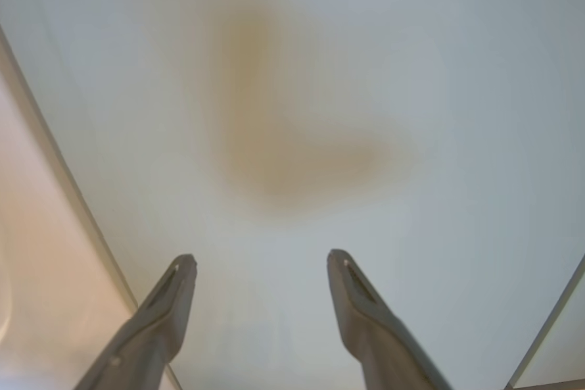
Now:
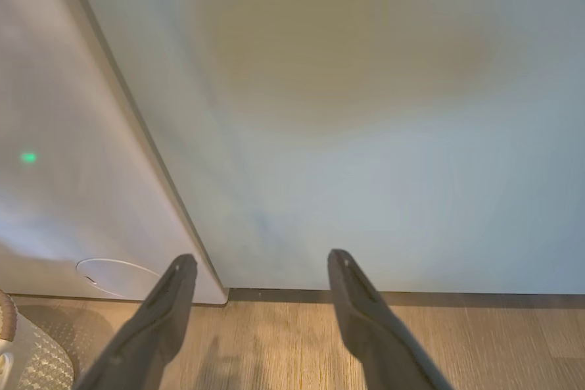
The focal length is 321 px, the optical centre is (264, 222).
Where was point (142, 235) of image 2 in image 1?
hidden
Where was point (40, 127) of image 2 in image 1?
[74, 321]
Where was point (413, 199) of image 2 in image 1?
[324, 344]
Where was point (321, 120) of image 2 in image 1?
[255, 308]
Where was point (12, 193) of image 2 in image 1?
[36, 361]
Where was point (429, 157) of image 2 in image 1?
[324, 321]
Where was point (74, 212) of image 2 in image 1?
[83, 371]
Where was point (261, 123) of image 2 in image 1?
[220, 311]
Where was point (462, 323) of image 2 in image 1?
out of view
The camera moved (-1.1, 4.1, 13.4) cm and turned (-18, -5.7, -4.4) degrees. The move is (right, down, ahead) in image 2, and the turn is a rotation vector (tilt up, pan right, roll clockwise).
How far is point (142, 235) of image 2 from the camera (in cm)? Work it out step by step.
Match in image 1: hidden, so can't triangulate
Estimated depth ≈ 29.0 cm
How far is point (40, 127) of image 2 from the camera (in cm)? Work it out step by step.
Match in image 1: (74, 321)
Lens distortion: too large to triangulate
Estimated depth ≈ 19.7 cm
